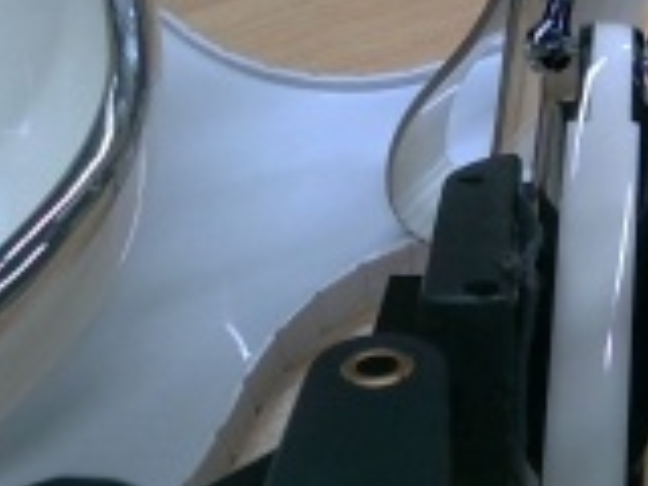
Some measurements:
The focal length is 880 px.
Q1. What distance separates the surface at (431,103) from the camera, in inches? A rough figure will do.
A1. 6 in.

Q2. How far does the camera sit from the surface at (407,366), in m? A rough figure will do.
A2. 0.07 m.

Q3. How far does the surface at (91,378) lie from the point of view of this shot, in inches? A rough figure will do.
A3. 7 in.

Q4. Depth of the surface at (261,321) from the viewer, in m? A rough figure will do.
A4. 0.17 m.

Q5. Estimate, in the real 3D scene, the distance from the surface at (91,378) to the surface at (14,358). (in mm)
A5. 48 mm.

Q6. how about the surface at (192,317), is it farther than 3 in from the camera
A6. Yes.

